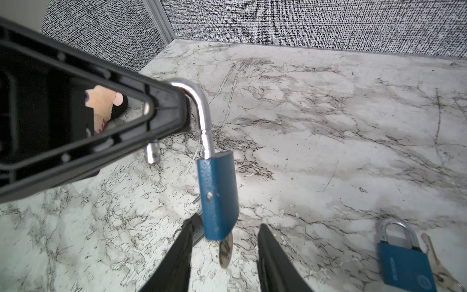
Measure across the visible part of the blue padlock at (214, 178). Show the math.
Physical size ≈ 6.8 cm
Opposite edges: (190, 81), (229, 234)
Size in the image = √((229 − 190)² + (234 − 81)²) = 158 px
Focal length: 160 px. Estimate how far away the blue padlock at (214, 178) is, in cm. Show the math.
Depth = focal length × physical size / size in the image = 160 × 6.8 / 158 = 6.9 cm
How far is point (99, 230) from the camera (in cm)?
28.1
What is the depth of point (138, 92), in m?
0.07
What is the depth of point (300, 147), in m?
0.27
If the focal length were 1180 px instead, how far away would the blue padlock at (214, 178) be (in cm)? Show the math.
Depth = focal length × physical size / size in the image = 1180 × 6.8 / 158 = 50.8 cm
